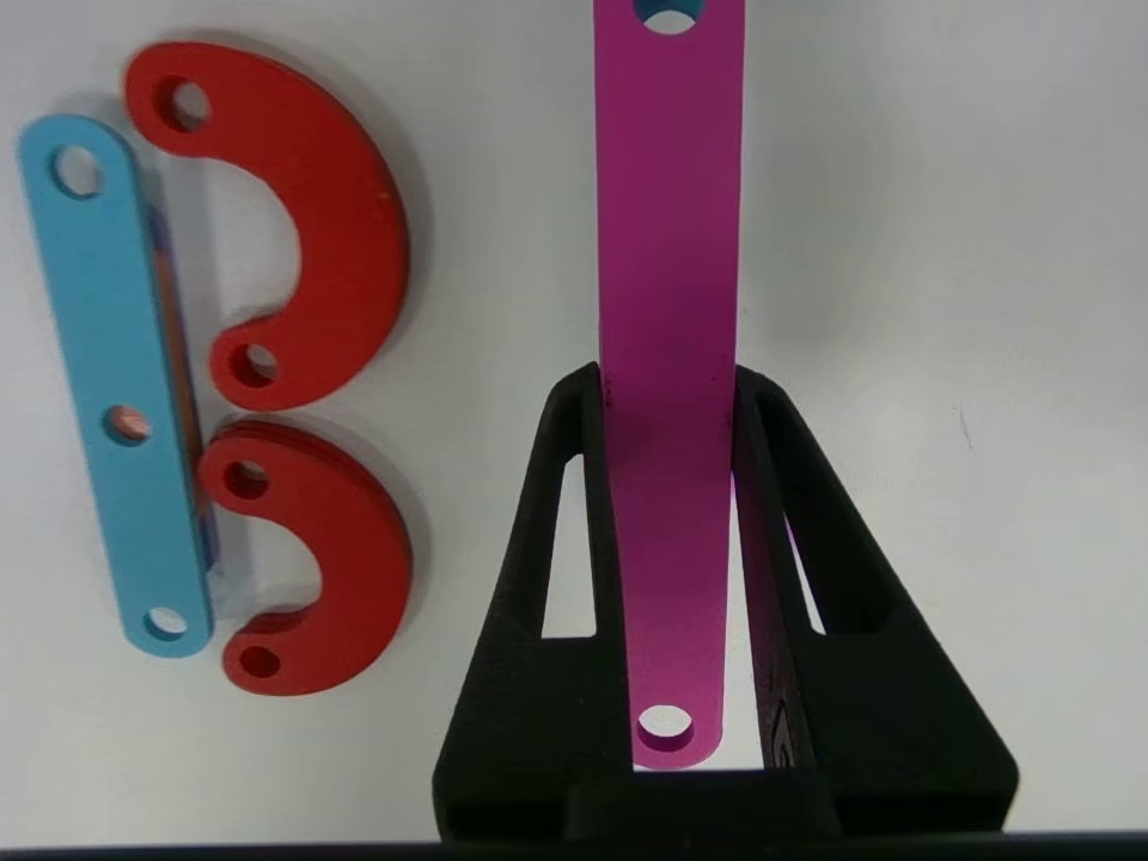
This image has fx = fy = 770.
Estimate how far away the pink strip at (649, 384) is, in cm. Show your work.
Real span ~ 2.0 cm
Edges: (602, 384), (734, 384)
Span in pixels = 734 - 602 = 132 px
Depth = focal length * real span / span in pixels = 770 * 2.0 / 132 = 11.7 cm
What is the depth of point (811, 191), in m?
0.156
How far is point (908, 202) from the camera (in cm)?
15.7
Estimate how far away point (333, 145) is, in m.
0.144
